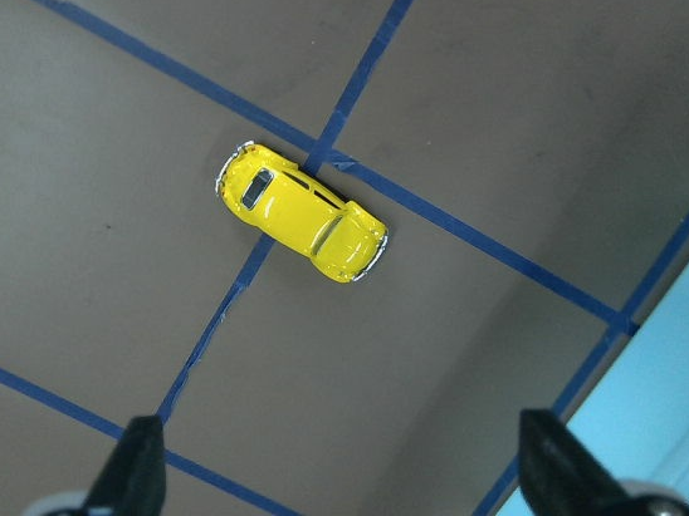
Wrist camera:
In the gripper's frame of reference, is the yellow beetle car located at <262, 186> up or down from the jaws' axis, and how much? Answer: 5.3 cm up
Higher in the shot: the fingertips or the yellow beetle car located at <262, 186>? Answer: the yellow beetle car located at <262, 186>
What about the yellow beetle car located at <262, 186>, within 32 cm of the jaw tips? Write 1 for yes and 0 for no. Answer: 1
